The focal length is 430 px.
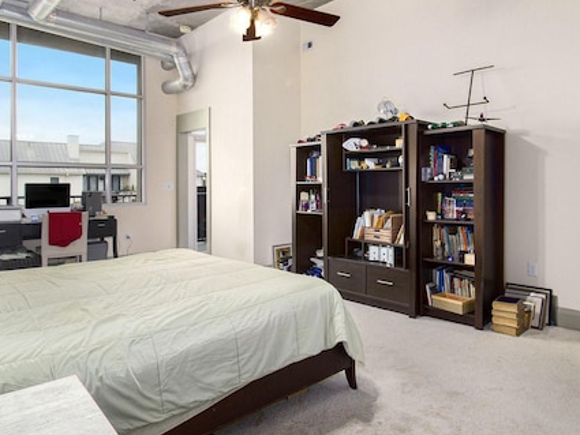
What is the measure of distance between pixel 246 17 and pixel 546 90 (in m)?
2.48

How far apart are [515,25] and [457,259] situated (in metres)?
2.09

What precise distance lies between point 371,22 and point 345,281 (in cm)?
285

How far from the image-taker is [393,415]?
7.20 feet

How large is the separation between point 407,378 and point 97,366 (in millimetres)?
1780

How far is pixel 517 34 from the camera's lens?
3.50 meters

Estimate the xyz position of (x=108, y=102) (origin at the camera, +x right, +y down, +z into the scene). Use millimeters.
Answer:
(-2627, -1682, 6396)

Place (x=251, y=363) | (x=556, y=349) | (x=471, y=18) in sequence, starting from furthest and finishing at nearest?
(x=471, y=18)
(x=556, y=349)
(x=251, y=363)

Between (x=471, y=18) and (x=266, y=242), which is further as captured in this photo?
(x=266, y=242)

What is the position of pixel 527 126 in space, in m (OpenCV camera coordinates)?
(2.03, -0.78, 3.51)

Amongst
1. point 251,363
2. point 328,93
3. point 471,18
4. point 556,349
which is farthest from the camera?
point 328,93

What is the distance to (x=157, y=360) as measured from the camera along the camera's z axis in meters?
1.69

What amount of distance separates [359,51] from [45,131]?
4314mm

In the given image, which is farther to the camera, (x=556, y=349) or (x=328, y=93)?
(x=328, y=93)

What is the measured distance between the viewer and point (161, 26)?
6.26 m

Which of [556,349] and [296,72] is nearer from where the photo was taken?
[556,349]

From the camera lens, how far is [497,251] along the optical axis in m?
3.62

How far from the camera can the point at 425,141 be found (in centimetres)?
383

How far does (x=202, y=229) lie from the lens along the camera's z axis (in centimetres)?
782

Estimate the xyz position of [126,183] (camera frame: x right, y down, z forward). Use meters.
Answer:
(-2.43, -0.52, 6.60)

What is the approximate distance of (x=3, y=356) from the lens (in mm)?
1503

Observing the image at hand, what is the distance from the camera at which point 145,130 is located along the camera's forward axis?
6631 mm

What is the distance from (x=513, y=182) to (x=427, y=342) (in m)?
1.61
